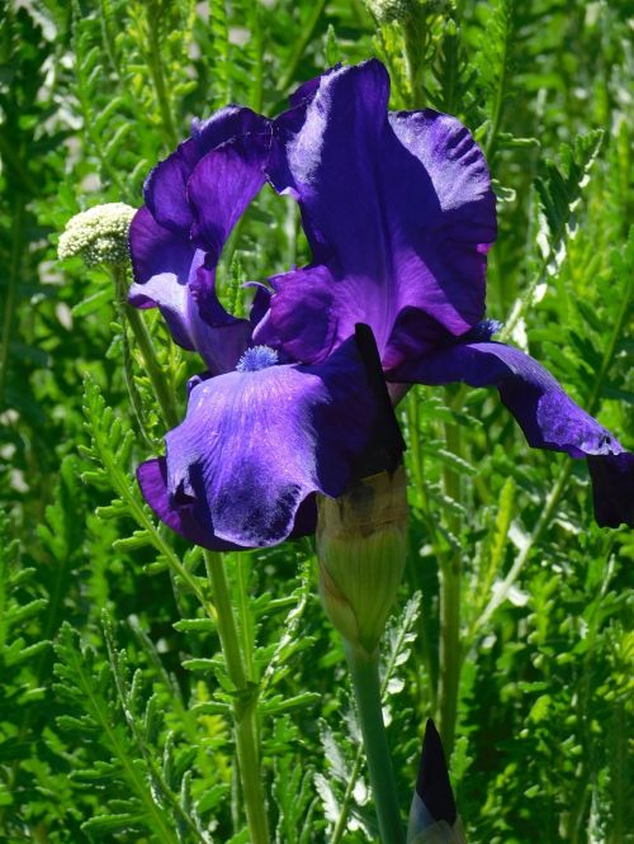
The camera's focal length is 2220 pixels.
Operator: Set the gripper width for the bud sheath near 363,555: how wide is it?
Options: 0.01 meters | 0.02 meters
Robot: 0.02 meters
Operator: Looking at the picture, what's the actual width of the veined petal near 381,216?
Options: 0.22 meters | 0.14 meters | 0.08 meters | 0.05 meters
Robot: 0.05 meters
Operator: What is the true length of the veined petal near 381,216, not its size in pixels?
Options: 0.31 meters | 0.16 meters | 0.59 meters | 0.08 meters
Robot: 0.08 meters
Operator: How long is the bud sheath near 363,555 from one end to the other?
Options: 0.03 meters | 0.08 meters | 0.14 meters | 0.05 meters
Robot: 0.05 meters
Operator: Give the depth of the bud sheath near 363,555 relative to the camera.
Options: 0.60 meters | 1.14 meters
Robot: 0.60 meters
